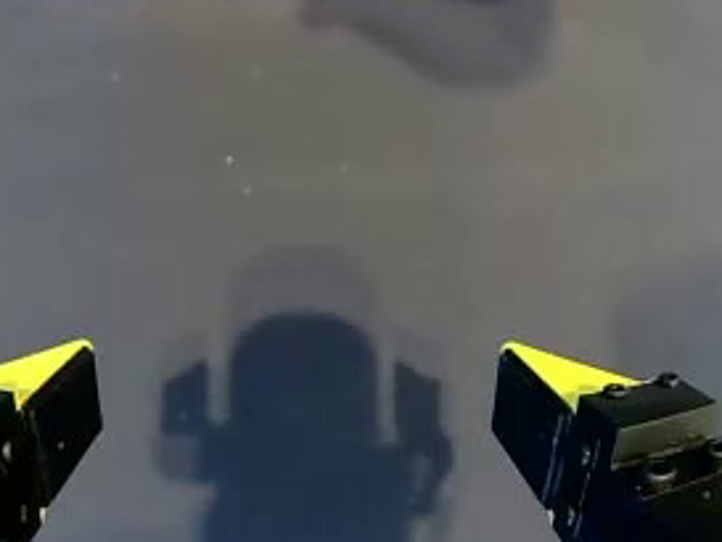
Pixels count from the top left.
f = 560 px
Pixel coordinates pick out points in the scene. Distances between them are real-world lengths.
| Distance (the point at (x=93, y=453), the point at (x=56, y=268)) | 9.5 centimetres |
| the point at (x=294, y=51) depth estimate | 26.2 centimetres |
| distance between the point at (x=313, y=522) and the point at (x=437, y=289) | 12.8 centimetres |
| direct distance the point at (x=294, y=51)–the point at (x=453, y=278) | 13.7 centimetres |
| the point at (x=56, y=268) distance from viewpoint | 24.6 centimetres |
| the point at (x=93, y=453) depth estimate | 24.4 centimetres |
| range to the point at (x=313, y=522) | 25.2 centimetres |
